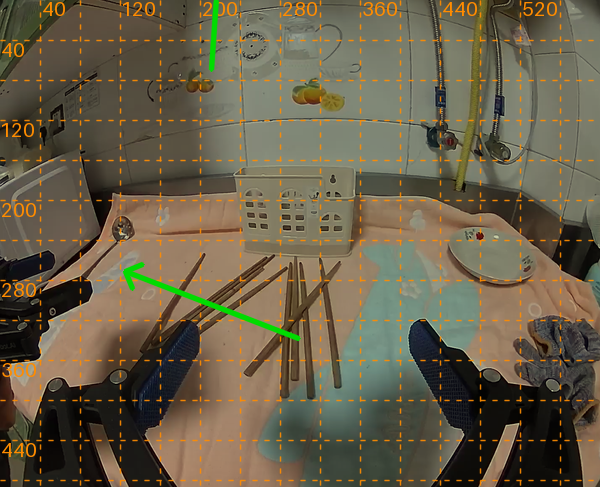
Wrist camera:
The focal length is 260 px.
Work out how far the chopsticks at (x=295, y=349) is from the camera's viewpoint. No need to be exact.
roughly 27 centimeters
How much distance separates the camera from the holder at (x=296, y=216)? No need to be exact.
roughly 41 centimeters
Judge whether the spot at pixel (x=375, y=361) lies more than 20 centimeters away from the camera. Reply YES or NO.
YES
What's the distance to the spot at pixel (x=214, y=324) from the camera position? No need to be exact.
roughly 31 centimeters
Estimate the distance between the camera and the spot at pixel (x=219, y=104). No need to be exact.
roughly 46 centimeters
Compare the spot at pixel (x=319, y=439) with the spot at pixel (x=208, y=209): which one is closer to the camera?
the spot at pixel (x=319, y=439)
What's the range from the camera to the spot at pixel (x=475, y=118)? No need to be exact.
roughly 38 centimeters
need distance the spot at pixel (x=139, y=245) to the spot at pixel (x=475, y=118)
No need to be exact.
roughly 76 centimeters
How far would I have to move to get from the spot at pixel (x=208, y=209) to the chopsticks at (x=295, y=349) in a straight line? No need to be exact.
roughly 36 centimeters
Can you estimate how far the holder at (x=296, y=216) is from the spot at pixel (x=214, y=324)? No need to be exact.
roughly 21 centimeters
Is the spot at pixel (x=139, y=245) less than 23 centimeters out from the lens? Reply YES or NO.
NO
